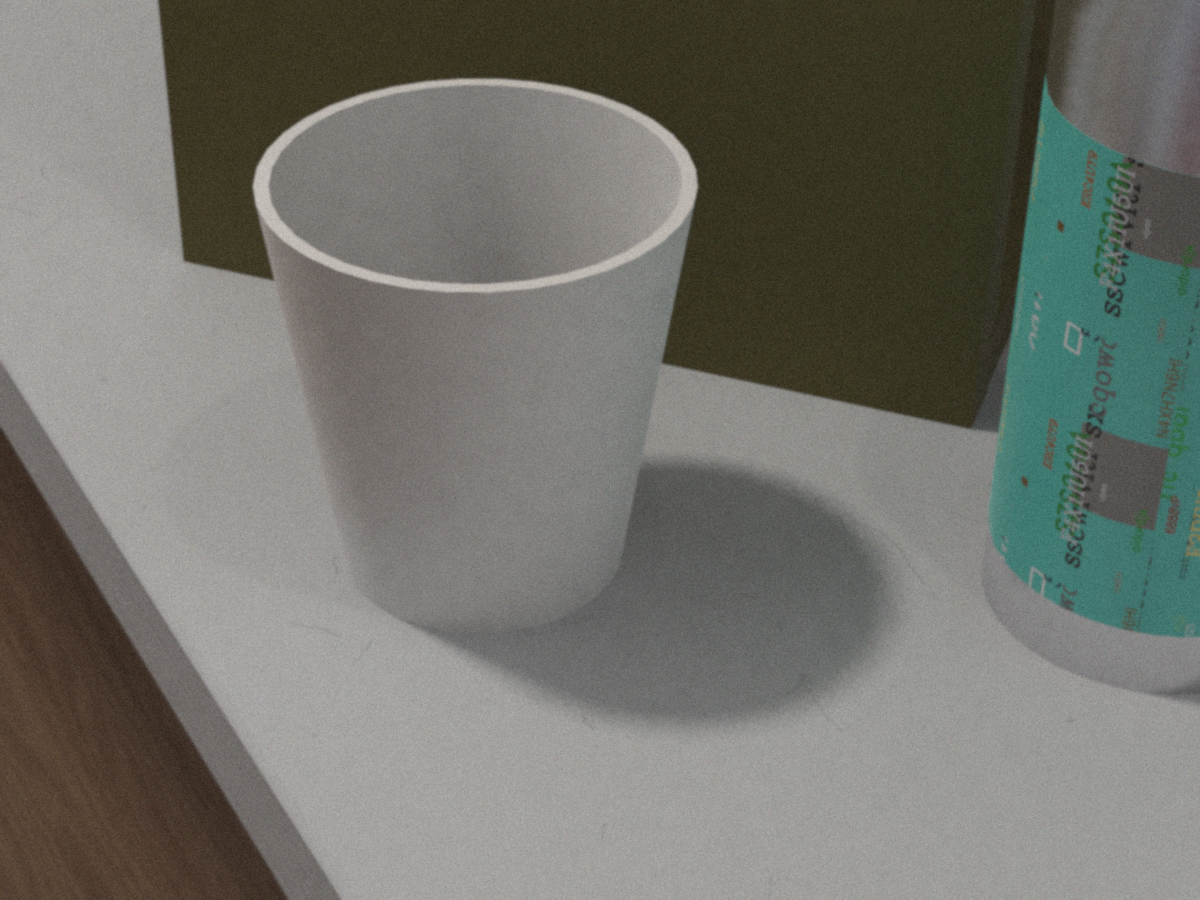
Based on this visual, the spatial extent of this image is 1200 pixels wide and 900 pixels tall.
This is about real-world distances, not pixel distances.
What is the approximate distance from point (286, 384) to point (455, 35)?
0.09 metres

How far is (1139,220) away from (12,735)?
1.29 meters

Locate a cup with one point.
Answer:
(478, 382)

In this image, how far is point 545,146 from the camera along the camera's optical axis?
51.4 centimetres

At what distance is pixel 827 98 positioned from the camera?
53.5 centimetres

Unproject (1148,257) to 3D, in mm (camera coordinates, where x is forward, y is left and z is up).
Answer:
(439, -100, 35)

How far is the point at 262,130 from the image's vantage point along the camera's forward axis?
59.5cm

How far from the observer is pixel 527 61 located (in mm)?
557

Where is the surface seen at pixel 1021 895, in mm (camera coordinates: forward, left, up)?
(444, -77, -82)

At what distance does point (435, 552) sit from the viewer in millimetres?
489

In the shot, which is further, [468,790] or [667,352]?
[667,352]

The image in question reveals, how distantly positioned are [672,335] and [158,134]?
185 mm

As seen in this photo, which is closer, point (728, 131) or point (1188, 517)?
point (1188, 517)

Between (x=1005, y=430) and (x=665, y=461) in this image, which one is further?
(x=665, y=461)

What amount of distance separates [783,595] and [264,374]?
146mm

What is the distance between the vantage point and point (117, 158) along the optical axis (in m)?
0.67

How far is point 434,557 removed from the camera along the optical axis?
1.608ft

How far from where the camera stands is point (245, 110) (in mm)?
594
